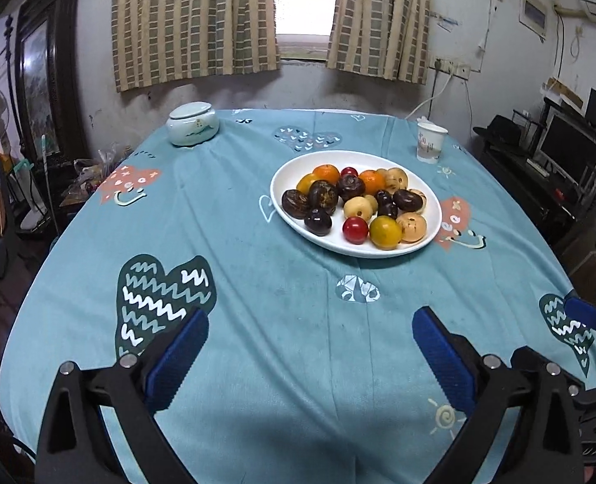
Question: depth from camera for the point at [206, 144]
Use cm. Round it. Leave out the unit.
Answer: 53

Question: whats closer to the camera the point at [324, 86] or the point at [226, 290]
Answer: point at [226, 290]

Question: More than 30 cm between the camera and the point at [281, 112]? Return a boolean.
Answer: true

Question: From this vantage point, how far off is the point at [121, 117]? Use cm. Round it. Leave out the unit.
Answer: 106

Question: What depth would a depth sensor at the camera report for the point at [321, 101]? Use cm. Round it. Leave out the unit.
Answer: 110

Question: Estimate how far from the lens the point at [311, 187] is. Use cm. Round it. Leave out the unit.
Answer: 33

